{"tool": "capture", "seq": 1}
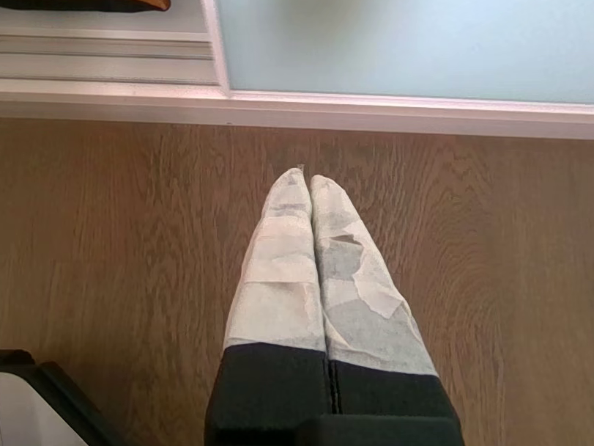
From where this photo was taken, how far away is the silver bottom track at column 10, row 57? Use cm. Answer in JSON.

{"value_cm": 67.5}

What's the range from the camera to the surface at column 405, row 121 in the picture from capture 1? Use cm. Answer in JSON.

{"value_cm": 74.2}

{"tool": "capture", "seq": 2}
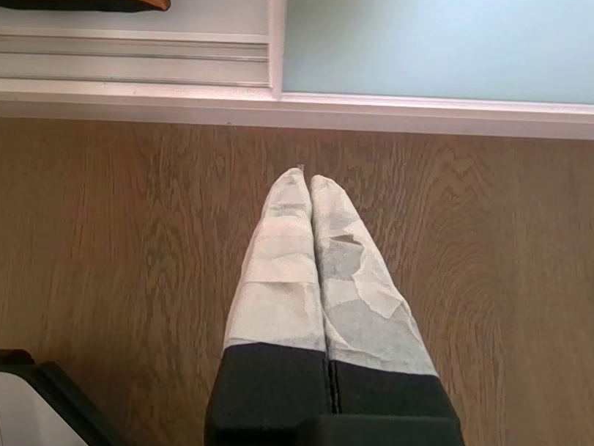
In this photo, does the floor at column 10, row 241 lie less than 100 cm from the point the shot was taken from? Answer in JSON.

{"value": true}

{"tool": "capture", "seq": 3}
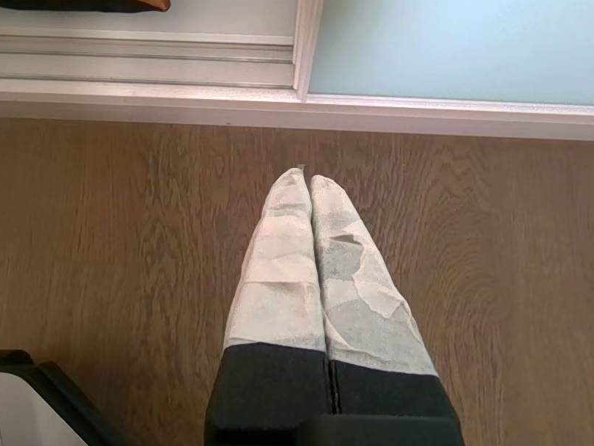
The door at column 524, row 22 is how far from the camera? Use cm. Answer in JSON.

{"value_cm": 52.1}

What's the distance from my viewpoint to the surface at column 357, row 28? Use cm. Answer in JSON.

{"value_cm": 53.0}

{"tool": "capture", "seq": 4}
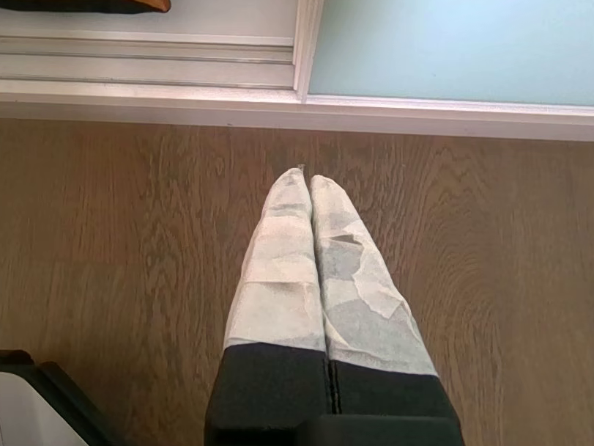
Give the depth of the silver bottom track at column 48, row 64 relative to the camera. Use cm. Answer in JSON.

{"value_cm": 68.0}

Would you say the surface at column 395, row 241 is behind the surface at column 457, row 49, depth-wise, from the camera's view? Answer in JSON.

{"value": true}

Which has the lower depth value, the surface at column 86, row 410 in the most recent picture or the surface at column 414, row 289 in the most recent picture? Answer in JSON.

{"value": "surface at column 86, row 410 in the most recent picture"}

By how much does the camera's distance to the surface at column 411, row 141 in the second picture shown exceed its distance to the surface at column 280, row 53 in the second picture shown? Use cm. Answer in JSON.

{"value_cm": 19.3}

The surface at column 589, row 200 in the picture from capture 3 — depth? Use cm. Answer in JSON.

{"value_cm": 77.5}

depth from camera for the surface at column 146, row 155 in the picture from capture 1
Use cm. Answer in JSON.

{"value_cm": 73.4}

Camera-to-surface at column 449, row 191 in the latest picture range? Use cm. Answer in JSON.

{"value_cm": 75.8}

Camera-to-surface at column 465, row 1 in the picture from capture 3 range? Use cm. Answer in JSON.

{"value_cm": 48.8}

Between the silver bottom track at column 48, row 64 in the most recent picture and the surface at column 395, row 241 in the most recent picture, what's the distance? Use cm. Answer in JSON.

{"value_cm": 58.9}

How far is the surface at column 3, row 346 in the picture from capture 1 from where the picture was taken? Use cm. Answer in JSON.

{"value_cm": 65.5}

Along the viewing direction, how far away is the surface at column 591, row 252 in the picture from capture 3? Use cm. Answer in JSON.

{"value_cm": 75.9}

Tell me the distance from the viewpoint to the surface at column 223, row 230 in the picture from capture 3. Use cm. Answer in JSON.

{"value_cm": 71.8}

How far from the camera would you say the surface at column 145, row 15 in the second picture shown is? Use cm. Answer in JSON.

{"value_cm": 69.3}

